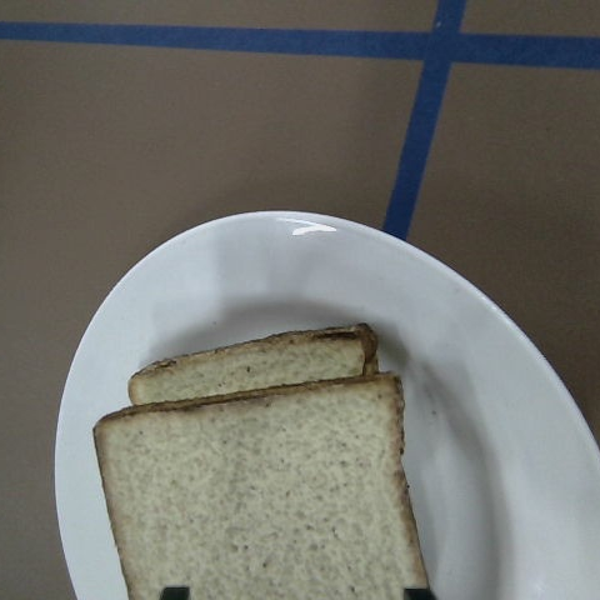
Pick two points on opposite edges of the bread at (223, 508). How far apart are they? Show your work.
Actual span: about 10.6 cm
Edges: (112, 523), (406, 484)
Apparent span = sqrt((406 - 112)^2 + (523 - 484)^2) = 297 px
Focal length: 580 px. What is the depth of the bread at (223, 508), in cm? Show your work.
Distance from the camera = focal length * actual span / apparent span = 580 * 10.6 / 297 = 20.7 cm
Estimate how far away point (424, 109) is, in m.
0.212
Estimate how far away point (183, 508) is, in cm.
20.3
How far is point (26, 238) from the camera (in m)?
0.330
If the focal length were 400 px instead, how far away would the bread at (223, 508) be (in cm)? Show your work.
Distance from the camera = focal length * actual span / apparent span = 400 * 10.6 / 297 = 14.3 cm
